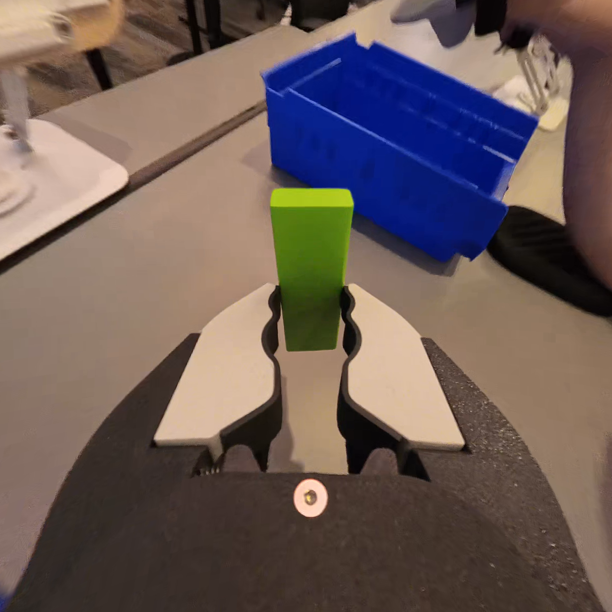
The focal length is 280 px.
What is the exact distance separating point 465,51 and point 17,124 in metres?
1.054

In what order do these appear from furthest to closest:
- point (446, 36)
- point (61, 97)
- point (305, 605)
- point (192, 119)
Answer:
point (61, 97)
point (192, 119)
point (446, 36)
point (305, 605)

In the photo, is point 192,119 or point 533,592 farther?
point 192,119

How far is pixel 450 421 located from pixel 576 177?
38.4 cm

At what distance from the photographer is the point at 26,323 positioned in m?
0.235

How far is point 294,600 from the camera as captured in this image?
1.53 inches

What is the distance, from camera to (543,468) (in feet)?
0.773

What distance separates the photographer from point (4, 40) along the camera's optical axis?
17.9 cm

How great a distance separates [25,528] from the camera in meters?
0.178

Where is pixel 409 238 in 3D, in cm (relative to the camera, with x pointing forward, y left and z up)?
(33.0, -12.7, 8.2)

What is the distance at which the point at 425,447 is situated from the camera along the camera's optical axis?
6.1 cm

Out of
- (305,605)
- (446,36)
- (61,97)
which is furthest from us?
(61,97)

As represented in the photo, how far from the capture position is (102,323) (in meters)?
0.244

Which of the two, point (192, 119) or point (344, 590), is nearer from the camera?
point (344, 590)

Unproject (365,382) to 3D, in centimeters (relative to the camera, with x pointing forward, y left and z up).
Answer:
(7.7, -1.7, -2.1)

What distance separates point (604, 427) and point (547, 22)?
1.219ft

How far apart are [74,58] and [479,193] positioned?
245.0 centimetres

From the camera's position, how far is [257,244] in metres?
0.309

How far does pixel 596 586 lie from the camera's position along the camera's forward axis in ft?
0.657

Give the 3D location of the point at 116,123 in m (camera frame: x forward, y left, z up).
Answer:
(0.370, 0.247, 0.240)

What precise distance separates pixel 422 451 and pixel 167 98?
538mm

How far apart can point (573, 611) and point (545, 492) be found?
0.018 metres

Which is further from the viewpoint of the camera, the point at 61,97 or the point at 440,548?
the point at 61,97
